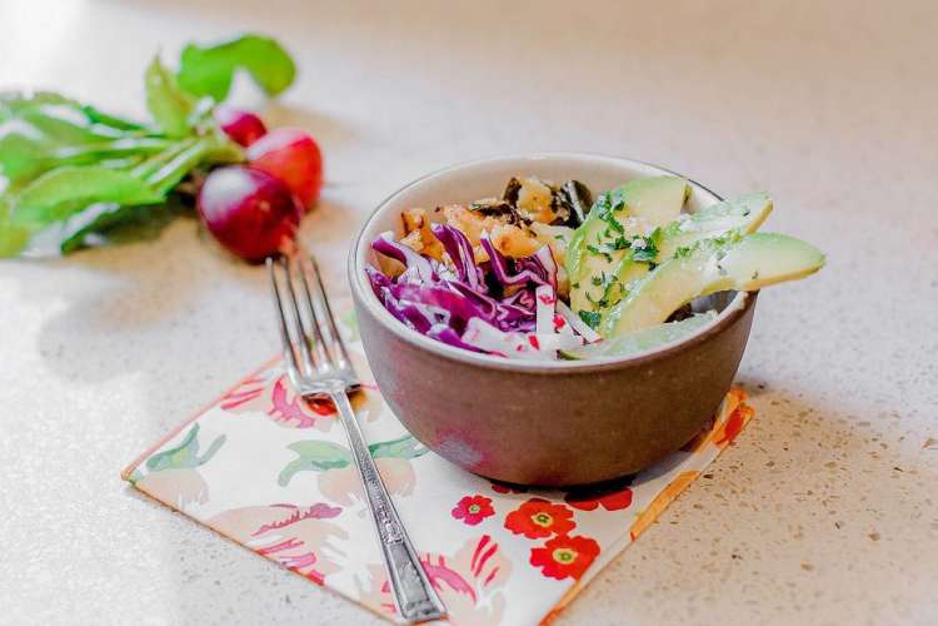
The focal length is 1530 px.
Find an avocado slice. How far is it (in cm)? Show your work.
Location: (712, 276)
Edge pixels: (604, 316), (807, 243)
Span in pixels = sqrt((807 - 604)^2 + (316 - 243)^2) = 216 px
Physical span ≈ 6.2 cm
Depth = focal length * physical span / span in pixels = 1530 * 6.2 / 216 = 43.9 cm
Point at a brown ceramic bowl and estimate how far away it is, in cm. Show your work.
Location: (548, 393)
Edge pixels: (353, 292), (706, 420)
Span in pixels = sqrt((706 - 353)^2 + (420 - 292)^2) = 375 px
Physical span ≈ 10.6 cm
Depth = focal length * physical span / span in pixels = 1530 * 10.6 / 375 = 43.2 cm
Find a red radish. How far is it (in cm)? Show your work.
Location: (248, 212)
Edge pixels: (203, 183), (290, 239)
Span in pixels = sqrt((290 - 203)^2 + (239 - 183)^2) = 103 px
Physical span ≈ 4.2 cm
Depth = focal length * physical span / span in pixels = 1530 * 4.2 / 103 = 62.4 cm
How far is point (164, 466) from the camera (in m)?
0.483
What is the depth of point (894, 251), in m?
0.581
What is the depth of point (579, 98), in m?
0.746
